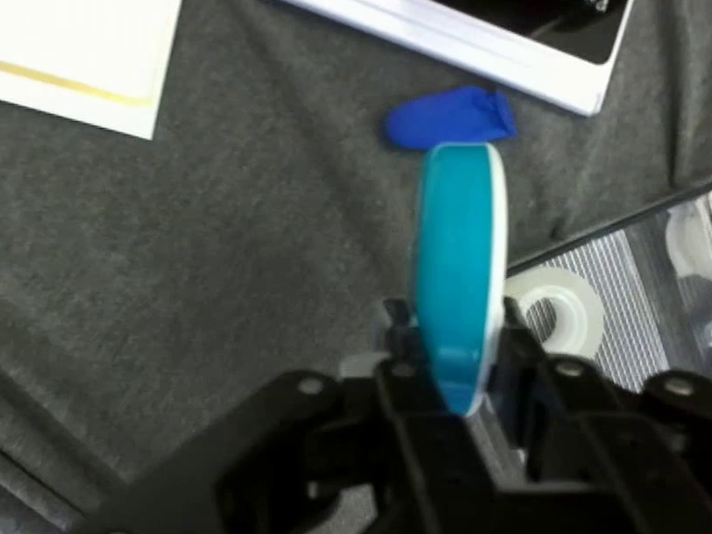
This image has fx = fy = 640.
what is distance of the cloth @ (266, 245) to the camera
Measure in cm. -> Approximately 29.9 centimeters.
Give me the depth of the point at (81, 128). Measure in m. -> Looks like 0.279 meters.
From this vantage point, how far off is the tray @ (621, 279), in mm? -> Approximately 335 millimeters.
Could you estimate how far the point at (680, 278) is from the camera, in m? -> Around 0.343 meters.
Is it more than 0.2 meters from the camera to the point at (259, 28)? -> yes
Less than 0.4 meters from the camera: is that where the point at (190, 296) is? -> yes
